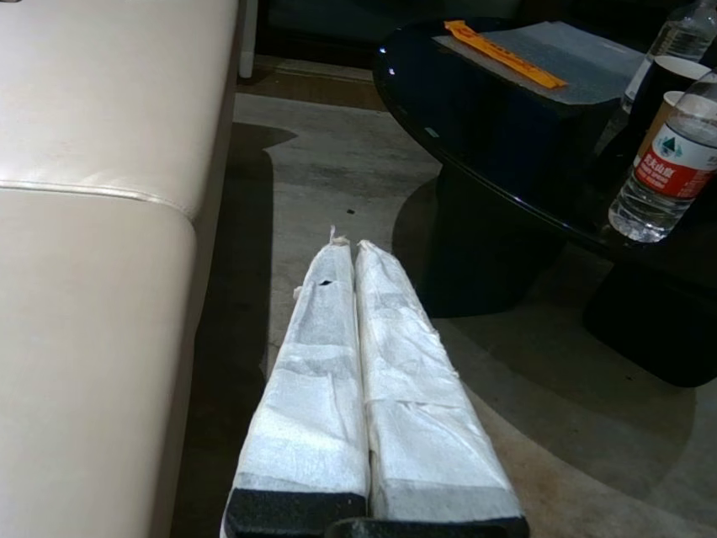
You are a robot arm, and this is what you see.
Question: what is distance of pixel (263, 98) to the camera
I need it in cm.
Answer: It's 172.6 centimeters away.

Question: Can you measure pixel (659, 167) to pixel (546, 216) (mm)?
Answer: My estimate is 113 millimeters.

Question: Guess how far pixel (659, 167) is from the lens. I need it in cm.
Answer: Estimated at 57.8 centimeters.

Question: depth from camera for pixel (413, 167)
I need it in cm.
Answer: About 157.9 centimeters.

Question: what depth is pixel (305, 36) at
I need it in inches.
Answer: It's about 78.7 inches away.

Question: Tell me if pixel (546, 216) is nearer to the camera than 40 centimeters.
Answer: no

